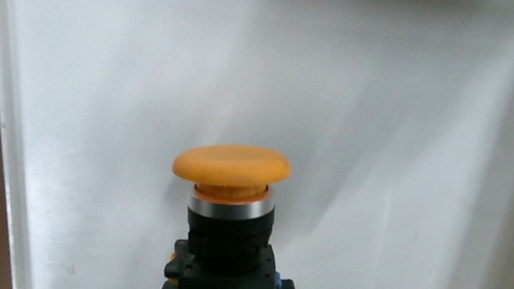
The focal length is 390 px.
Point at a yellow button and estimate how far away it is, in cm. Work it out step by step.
Pixel: (226, 171)
Endpoints: (174, 173), (289, 173)
Apparent size = 289 - 174 = 115 px
Physical size ≈ 4.0 cm
Depth = focal length * physical size / apparent size = 390 * 4.0 / 115 = 13.6 cm
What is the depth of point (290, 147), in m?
0.188
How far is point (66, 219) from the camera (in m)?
0.200
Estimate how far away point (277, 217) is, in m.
0.198
